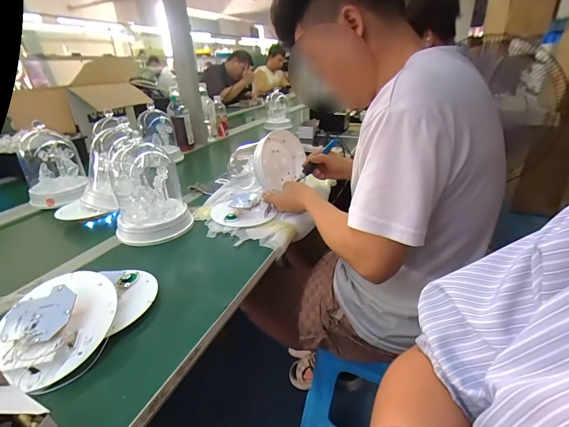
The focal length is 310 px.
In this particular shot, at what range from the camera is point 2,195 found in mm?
919

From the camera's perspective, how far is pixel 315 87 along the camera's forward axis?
81.0 cm

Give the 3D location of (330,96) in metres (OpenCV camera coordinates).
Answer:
(0.131, -0.331, 0.866)

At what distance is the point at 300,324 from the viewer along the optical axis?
0.673 m

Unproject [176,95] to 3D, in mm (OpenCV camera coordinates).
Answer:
(-408, -447, 1155)

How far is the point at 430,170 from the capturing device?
0.412 meters

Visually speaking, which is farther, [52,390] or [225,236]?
[225,236]

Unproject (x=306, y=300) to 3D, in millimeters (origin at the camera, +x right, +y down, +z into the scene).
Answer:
(48, 195, 684)

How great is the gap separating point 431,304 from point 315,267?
1.645ft

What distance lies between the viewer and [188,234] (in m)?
0.639

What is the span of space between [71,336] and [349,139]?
115.5 cm

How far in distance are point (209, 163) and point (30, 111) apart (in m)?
0.669

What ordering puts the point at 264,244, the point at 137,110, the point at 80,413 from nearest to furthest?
the point at 80,413
the point at 264,244
the point at 137,110

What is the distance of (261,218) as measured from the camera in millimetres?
660

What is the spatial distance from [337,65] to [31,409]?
27.82 inches

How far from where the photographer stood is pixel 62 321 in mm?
357

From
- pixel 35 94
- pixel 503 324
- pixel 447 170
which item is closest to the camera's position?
pixel 503 324

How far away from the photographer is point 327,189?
32.62 inches

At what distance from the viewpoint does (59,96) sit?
110.0cm

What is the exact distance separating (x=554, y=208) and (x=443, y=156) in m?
2.020

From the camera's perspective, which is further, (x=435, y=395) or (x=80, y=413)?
(x=80, y=413)

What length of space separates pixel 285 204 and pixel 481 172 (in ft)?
1.182

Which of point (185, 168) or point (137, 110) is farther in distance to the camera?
point (137, 110)
